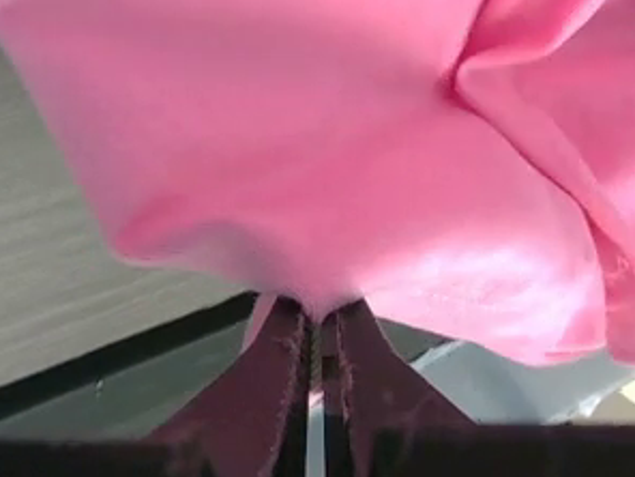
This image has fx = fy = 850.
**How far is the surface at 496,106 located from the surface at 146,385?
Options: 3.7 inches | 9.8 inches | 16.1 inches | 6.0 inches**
6.0 inches

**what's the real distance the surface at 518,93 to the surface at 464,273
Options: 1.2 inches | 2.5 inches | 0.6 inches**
2.5 inches

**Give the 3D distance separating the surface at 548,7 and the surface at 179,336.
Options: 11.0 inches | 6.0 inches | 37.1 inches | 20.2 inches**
6.0 inches

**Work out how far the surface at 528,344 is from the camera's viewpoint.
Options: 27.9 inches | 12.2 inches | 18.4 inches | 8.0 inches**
8.0 inches

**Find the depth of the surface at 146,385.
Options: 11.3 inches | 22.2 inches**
11.3 inches

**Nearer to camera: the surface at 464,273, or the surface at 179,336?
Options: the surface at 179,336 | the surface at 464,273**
the surface at 464,273

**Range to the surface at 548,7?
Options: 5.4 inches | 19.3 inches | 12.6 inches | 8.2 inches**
8.2 inches

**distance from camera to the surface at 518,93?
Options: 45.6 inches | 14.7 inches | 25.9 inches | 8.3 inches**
8.3 inches

